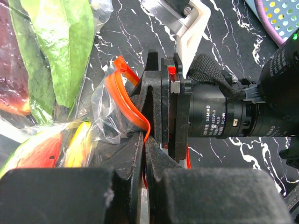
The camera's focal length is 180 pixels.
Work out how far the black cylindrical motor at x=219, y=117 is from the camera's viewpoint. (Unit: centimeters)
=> 15.4 centimeters
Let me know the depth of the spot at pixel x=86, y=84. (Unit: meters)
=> 0.244 meters
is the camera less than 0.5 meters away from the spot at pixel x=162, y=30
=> yes
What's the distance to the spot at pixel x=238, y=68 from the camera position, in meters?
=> 0.344 meters
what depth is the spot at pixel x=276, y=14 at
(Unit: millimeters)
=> 351 millimeters
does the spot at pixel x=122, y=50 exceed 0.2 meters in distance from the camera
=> yes
